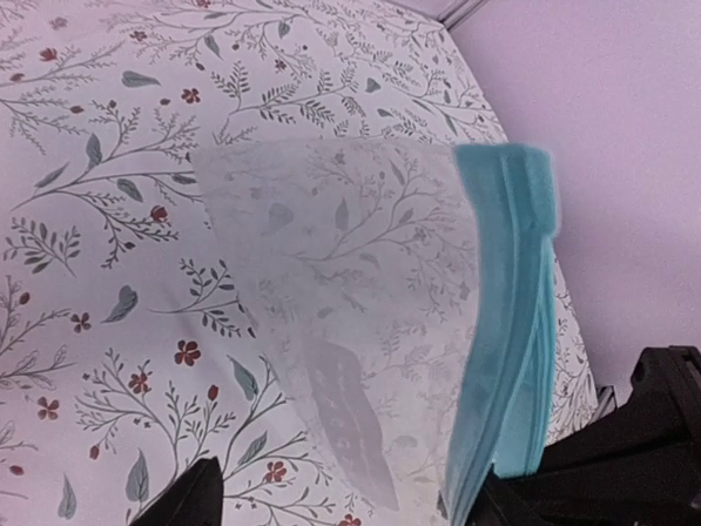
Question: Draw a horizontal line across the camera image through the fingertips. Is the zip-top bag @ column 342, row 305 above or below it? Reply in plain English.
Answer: In the camera image, the zip-top bag @ column 342, row 305 is above the fingertips.

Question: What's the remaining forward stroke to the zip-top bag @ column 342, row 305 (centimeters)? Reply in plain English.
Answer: I'd say 20.4 centimeters.

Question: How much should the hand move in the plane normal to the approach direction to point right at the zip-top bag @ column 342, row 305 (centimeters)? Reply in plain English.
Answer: It's 0.2 centimeters to the right and 6.4 centimeters down in the gripper's frame.

